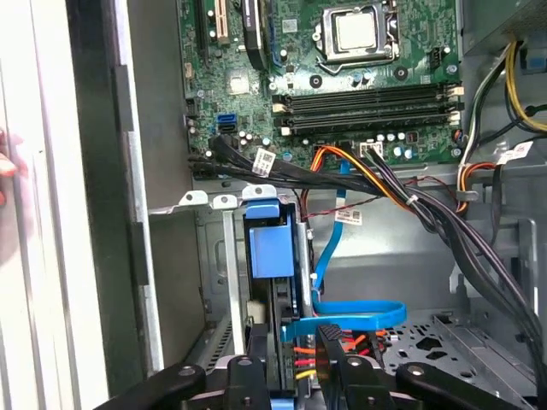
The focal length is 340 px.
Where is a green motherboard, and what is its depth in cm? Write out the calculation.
Location: (312, 96)
Edges: (184, 83), (459, 83)
Size in the image = 459 - 184 = 275 px
Real size ≈ 24.4 cm
Distance from the camera = focal length × real size / size in the image = 340 × 24.4 / 275 = 30.2 cm
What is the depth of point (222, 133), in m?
0.313
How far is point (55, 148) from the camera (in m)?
0.347
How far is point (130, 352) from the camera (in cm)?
16.7
